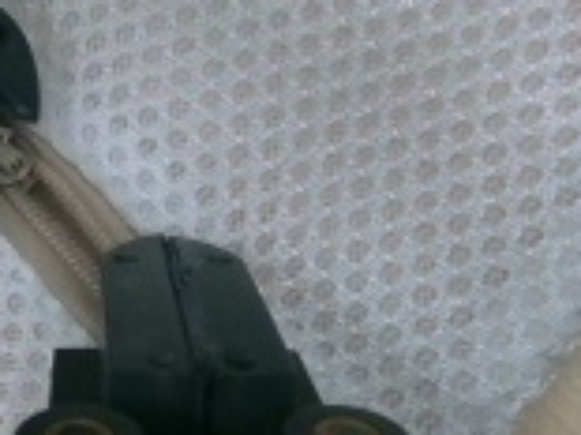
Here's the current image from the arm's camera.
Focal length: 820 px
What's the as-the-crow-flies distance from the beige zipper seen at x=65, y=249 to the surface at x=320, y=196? I get 0.036m.
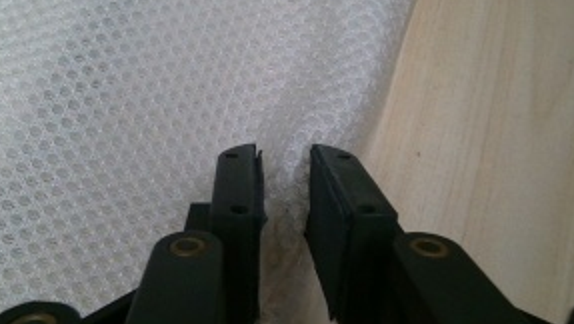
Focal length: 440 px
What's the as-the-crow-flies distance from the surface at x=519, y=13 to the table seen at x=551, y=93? I get 0.027m.
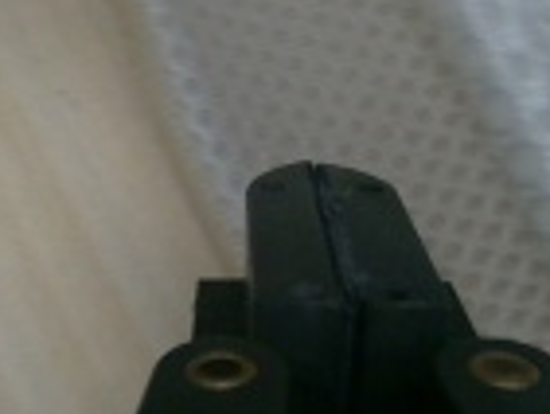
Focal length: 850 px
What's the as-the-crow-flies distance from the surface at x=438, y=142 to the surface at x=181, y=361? I get 0.081m.
